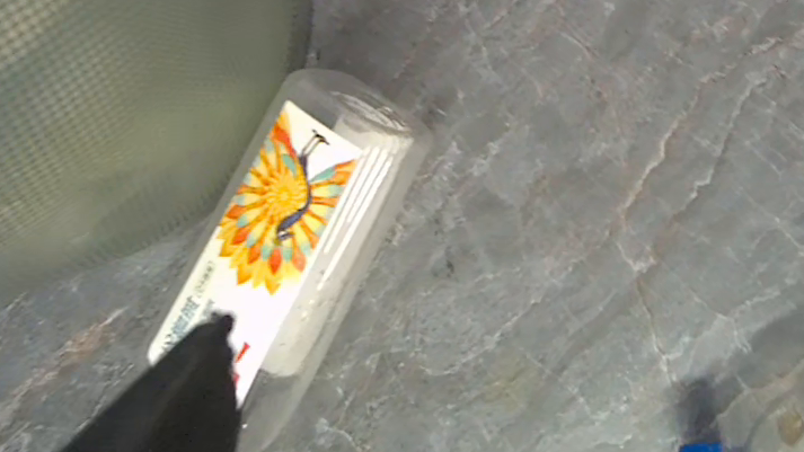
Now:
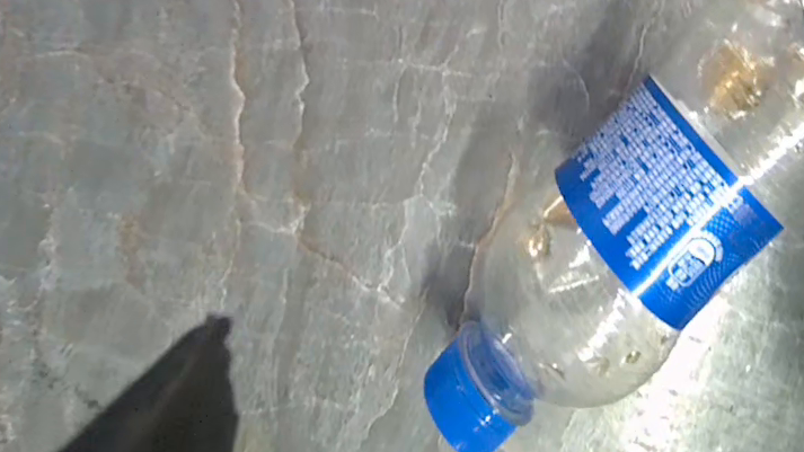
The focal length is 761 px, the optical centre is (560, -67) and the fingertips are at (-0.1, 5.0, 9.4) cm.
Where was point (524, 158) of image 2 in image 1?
out of view
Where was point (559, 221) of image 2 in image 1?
out of view
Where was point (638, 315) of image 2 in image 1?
out of view
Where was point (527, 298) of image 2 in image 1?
out of view
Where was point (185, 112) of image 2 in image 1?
[622, 137]
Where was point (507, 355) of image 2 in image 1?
out of view
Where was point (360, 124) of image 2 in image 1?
[723, 238]
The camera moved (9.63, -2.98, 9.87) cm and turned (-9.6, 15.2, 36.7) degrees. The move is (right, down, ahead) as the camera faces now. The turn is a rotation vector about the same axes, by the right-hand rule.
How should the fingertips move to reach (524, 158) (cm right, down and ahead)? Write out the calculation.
In image 1: out of view, so can't triangulate
Estimated depth ≈ 26.3 cm
Right of the camera ≈ -1.3 cm
Down from the camera ≈ 7.3 cm
From the fingertips = (right, down, depth) - fingertips = (-1.3, 7.3, 26.3) - (-0.1, 5.0, 9.4) = (-1.2, 2.3, 16.9) cm
Between the fingers? no
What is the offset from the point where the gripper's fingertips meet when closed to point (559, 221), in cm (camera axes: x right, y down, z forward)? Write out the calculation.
In image 1: out of view, so can't triangulate
Estimated depth ≈ 22.0 cm
Right of the camera ≈ 0.0 cm
Down from the camera ≈ 7.8 cm
From the fingertips = (right, down, depth) - fingertips = (0.0, 7.8, 22.0) - (-0.1, 5.0, 9.4) = (0.1, 2.8, 12.6) cm
Between the fingers? no
